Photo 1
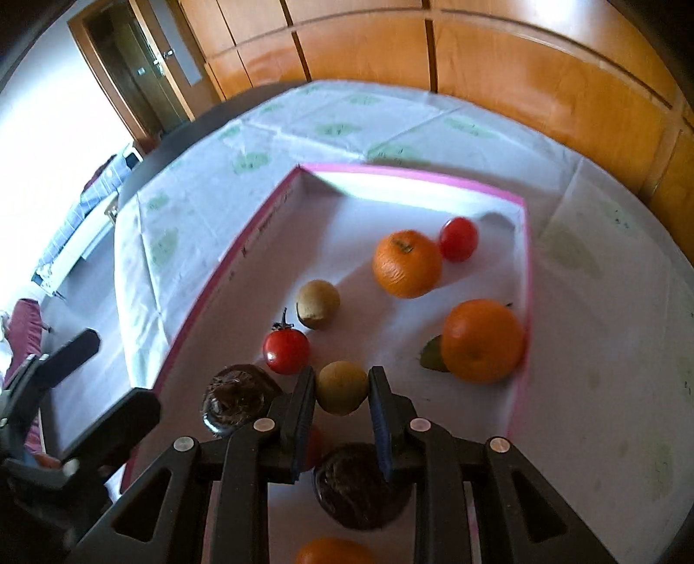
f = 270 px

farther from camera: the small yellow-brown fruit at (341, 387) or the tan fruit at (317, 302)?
The tan fruit.
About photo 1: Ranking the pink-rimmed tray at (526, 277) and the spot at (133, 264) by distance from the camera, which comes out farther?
The spot at (133, 264).
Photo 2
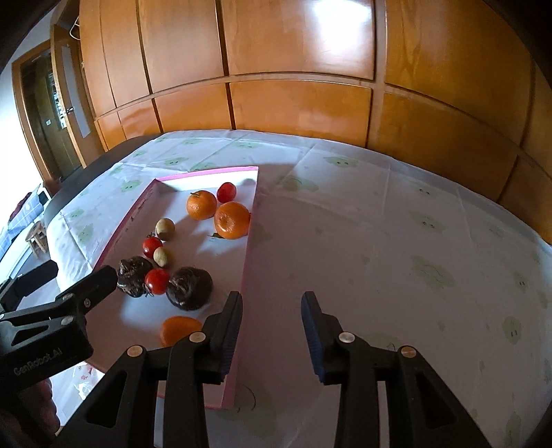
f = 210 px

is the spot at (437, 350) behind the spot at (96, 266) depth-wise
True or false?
False.
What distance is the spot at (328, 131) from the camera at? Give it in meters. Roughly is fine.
0.44 m.
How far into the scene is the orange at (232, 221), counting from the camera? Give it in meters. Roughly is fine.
0.22 m.
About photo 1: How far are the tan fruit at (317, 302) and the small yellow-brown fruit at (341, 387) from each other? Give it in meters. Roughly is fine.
0.05 m.
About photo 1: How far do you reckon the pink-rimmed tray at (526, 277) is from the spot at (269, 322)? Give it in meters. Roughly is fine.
0.16 m.
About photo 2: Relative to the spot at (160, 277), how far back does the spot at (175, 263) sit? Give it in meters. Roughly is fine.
0.04 m.
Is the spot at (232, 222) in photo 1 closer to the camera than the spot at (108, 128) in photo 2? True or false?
True.
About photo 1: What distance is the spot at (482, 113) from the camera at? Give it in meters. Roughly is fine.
0.26 m.
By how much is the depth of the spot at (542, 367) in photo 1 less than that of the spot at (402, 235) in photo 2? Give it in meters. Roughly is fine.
0.12 m.
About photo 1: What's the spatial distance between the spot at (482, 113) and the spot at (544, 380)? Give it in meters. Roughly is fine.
0.35 m.
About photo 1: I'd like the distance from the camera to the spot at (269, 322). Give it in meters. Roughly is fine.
0.17 m.
